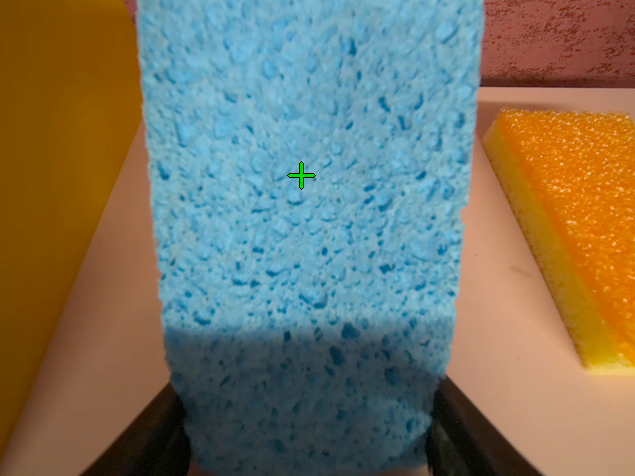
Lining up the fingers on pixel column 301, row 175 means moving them 0.2 centimetres left and 6.5 centimetres up.
